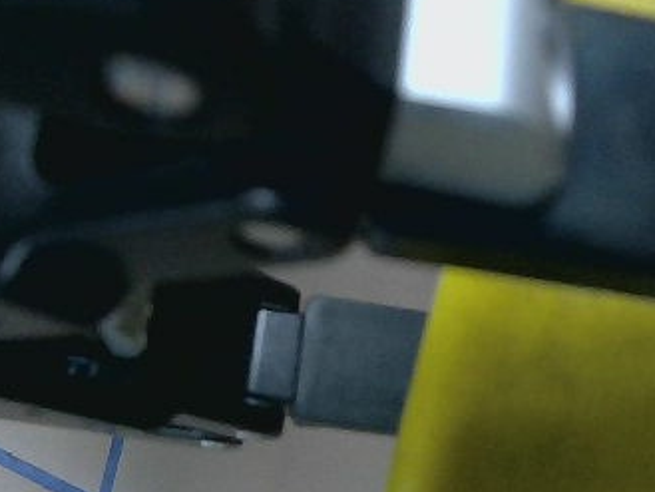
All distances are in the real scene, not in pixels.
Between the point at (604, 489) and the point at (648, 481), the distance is 5 mm.
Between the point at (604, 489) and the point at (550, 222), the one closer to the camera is the point at (550, 222).
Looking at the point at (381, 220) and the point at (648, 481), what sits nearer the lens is the point at (381, 220).
